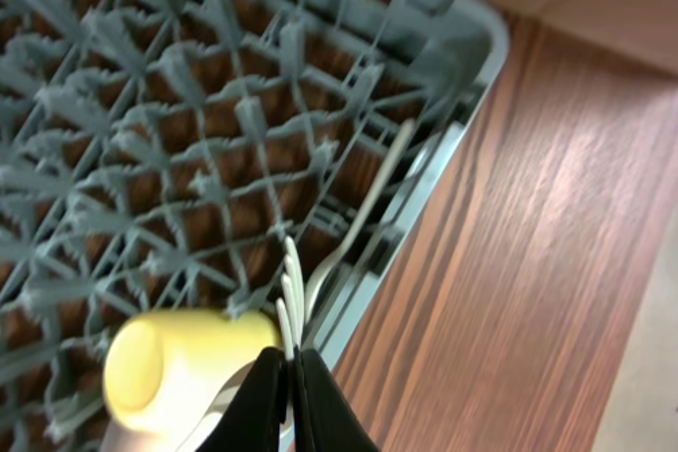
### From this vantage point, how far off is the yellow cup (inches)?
8 in

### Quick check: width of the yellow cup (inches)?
3 in

